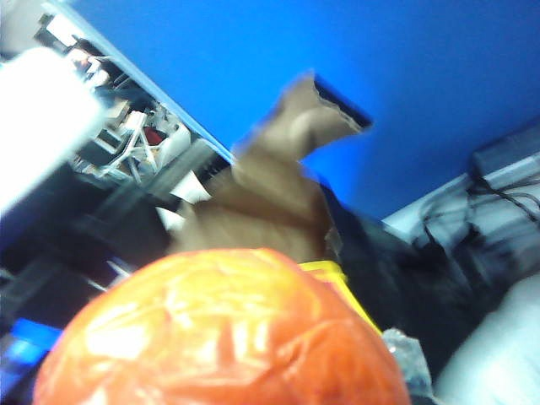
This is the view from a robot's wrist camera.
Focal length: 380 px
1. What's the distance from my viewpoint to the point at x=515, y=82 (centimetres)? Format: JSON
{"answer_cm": 38.6}
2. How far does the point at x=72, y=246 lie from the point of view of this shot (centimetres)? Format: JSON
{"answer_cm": 15.5}
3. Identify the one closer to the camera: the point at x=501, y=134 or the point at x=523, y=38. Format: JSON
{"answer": "point at x=523, y=38"}
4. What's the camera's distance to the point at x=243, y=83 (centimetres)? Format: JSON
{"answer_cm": 37.6}
